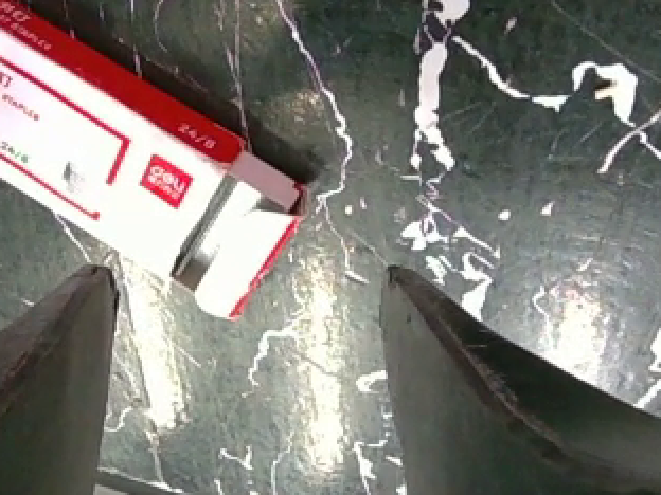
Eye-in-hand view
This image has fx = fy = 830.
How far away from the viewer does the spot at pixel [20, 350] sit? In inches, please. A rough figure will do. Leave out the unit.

4

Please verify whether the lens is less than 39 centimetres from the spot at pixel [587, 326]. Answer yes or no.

Yes.

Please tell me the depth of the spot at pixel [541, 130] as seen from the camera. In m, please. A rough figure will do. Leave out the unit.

0.15

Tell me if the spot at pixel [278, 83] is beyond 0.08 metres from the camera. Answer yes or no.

Yes.

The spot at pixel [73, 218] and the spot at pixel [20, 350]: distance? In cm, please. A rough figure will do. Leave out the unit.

9

